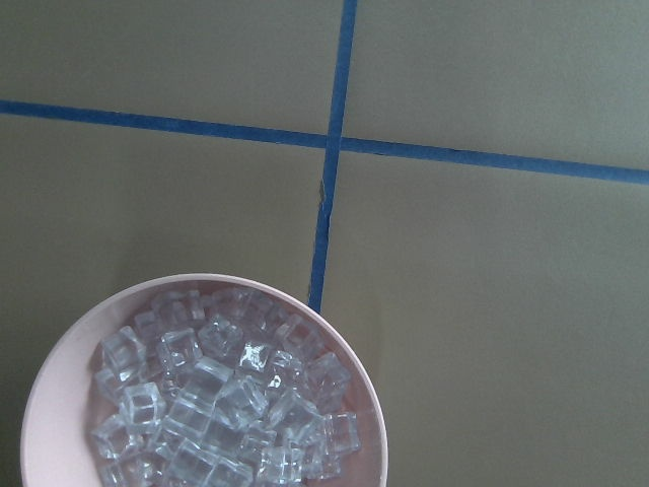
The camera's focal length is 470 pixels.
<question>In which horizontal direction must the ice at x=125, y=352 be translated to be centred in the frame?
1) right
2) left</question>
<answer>1)</answer>
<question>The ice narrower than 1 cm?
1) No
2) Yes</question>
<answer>1)</answer>
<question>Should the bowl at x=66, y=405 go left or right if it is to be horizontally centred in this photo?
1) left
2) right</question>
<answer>2)</answer>
